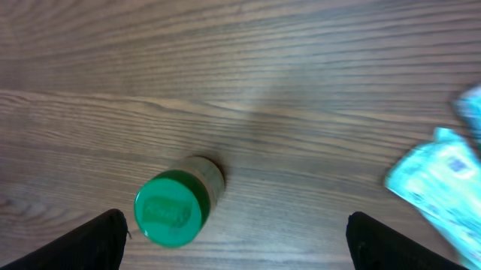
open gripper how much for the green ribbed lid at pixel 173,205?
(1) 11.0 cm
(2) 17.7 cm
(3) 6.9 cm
(3) 6.9 cm

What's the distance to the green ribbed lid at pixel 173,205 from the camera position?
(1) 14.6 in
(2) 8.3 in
(2) 8.3 in

